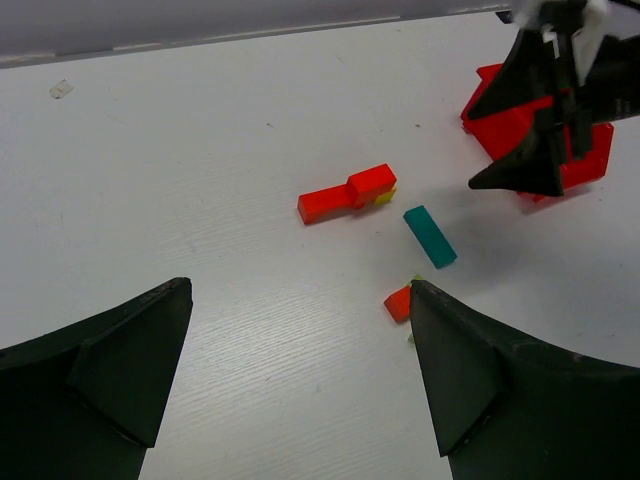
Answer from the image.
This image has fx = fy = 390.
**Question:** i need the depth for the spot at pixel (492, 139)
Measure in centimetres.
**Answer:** 52.2

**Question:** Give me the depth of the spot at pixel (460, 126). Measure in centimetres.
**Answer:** 55.7

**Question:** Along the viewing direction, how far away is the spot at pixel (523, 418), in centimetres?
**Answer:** 6.7

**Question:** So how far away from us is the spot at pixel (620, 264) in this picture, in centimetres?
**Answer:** 48.6

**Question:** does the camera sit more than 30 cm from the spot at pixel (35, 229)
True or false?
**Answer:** true

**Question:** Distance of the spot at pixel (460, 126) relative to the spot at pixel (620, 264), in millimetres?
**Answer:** 270

